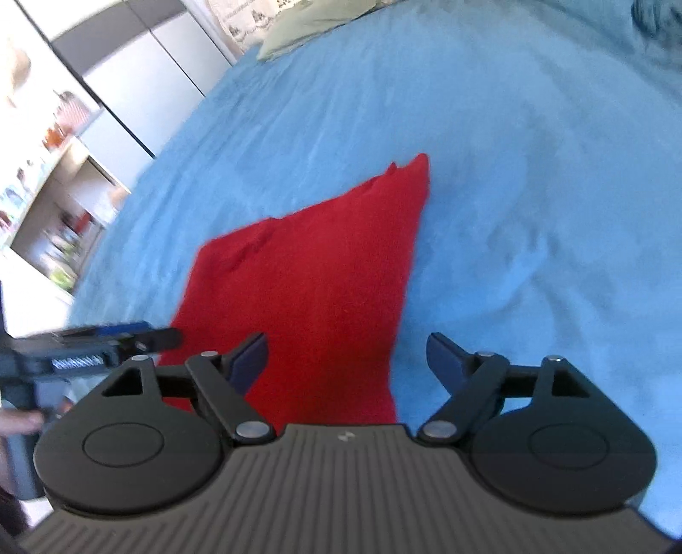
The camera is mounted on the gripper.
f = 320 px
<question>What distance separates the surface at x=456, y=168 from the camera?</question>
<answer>22.0 cm</answer>
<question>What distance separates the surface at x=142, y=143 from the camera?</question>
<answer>97.3 cm</answer>
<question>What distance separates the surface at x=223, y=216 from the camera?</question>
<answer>34.6 cm</answer>
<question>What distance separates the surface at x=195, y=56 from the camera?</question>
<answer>121.4 cm</answer>
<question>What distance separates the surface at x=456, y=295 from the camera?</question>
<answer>16.7 cm</answer>
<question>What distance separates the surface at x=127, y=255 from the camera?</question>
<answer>46.1 cm</answer>
